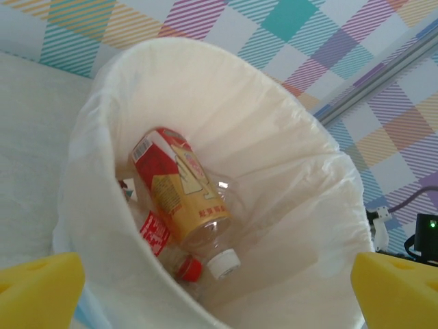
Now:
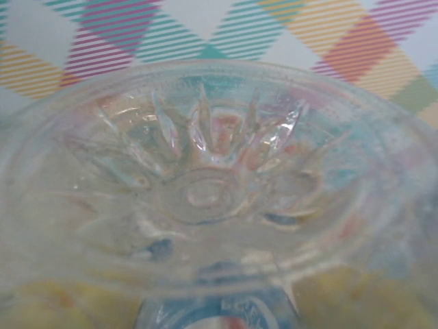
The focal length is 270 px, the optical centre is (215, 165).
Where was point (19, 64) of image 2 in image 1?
out of view
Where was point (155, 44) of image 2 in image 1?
out of view
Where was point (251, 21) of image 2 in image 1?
out of view
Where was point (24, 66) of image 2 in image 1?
out of view
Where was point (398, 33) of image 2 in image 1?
out of view
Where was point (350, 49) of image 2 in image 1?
out of view
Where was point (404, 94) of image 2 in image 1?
out of view
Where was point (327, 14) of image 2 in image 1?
out of view
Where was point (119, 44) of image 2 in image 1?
out of view
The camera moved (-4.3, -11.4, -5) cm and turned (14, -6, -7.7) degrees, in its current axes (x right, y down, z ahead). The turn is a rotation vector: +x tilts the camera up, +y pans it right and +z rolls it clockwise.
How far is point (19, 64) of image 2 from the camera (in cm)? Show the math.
Match in image 1: out of view, so can't triangulate
Depth by eye ≈ 43.7 cm
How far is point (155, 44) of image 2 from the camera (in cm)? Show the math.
Match in image 1: out of view, so can't triangulate
Depth by eye ≈ 42.6 cm
